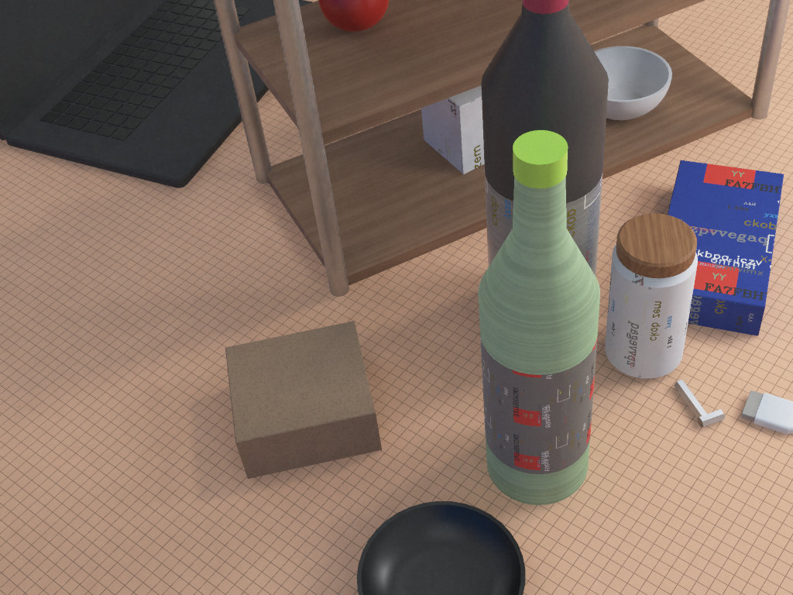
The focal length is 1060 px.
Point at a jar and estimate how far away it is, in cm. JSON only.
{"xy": [650, 294], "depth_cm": 77.0}
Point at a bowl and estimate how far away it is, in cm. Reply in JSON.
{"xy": [633, 80], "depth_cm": 108.1}
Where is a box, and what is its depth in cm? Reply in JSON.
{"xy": [729, 241], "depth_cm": 89.3}
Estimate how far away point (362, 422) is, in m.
0.792
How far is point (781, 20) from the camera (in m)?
0.975
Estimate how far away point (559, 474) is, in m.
0.751
